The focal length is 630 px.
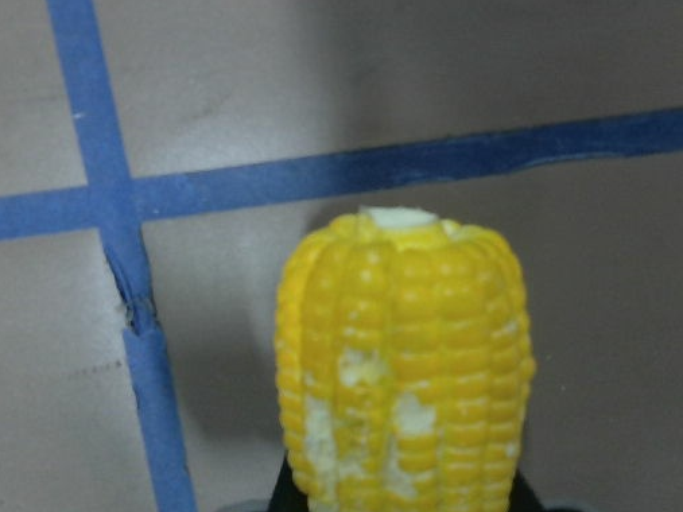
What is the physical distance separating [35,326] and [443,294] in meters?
0.109

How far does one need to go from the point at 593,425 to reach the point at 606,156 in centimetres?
7.3

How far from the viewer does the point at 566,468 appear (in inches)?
6.95

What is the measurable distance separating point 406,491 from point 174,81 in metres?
0.103

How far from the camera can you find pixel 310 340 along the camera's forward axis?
0.119 meters

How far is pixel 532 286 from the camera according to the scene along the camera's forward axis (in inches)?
6.38

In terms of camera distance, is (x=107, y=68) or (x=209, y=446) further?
(x=209, y=446)

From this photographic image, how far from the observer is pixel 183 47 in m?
0.145

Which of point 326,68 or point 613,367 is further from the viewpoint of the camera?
point 613,367

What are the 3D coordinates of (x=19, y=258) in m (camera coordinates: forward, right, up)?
(0.158, -0.080, 0.000)

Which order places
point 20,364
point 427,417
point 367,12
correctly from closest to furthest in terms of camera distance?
1. point 427,417
2. point 367,12
3. point 20,364

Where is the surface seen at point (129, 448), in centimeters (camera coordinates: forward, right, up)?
(17.3, -5.7, -5.2)

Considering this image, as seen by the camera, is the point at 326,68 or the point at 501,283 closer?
the point at 501,283

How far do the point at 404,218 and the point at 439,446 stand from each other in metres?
0.044

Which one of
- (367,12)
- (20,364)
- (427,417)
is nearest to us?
(427,417)

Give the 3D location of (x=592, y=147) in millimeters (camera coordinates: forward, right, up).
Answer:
(153, 62, 27)

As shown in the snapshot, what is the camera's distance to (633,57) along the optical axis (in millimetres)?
149

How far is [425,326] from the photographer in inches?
4.44

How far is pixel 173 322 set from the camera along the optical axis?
16.4cm

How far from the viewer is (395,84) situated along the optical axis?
150mm

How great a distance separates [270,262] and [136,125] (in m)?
0.046

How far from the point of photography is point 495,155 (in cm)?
15.4

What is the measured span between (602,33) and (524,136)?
0.098ft
